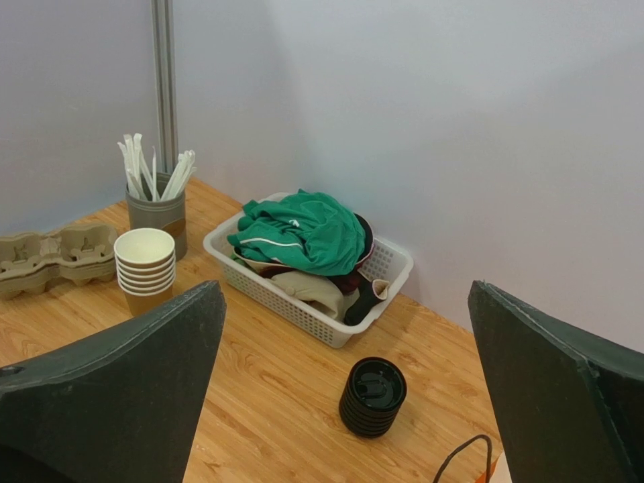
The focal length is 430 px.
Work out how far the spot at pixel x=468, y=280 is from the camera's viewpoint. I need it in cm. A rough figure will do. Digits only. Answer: 83
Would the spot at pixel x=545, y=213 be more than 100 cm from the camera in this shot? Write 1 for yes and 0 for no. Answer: 0
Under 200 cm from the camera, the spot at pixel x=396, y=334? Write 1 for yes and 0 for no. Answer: 1
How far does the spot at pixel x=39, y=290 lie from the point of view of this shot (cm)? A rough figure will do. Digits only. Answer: 80
